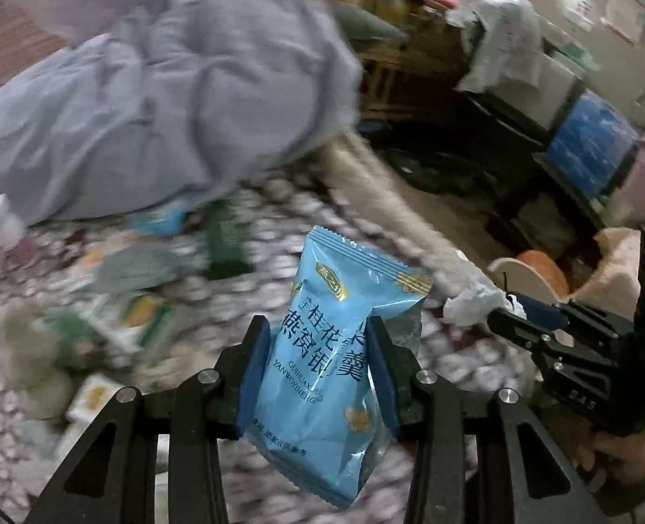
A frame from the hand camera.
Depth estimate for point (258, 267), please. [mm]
288

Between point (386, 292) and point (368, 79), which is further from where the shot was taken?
point (368, 79)

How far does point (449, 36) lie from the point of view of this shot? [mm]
885

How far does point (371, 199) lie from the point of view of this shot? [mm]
312

